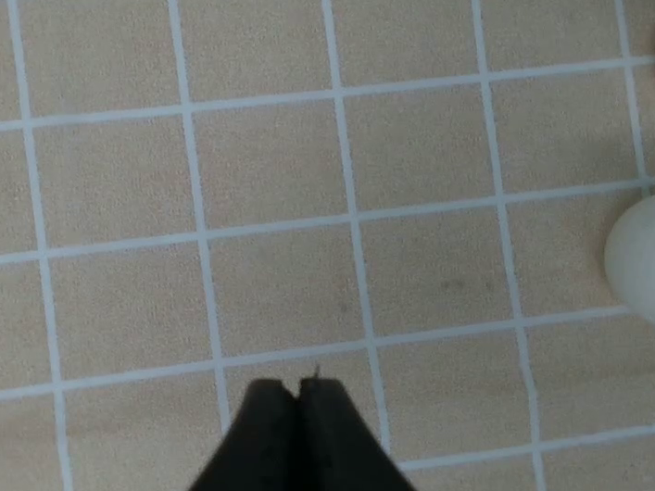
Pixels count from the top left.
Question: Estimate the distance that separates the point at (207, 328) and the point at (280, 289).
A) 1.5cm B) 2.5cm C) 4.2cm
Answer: B) 2.5cm

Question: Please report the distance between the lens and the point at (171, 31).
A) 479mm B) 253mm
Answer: B) 253mm

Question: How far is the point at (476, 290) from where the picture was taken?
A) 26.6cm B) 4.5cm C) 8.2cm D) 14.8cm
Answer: A) 26.6cm

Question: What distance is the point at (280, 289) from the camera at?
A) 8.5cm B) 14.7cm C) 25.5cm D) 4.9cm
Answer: C) 25.5cm

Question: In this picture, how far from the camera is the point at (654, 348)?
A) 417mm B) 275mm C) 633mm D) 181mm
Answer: B) 275mm

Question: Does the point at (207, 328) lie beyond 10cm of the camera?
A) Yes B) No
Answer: A) Yes

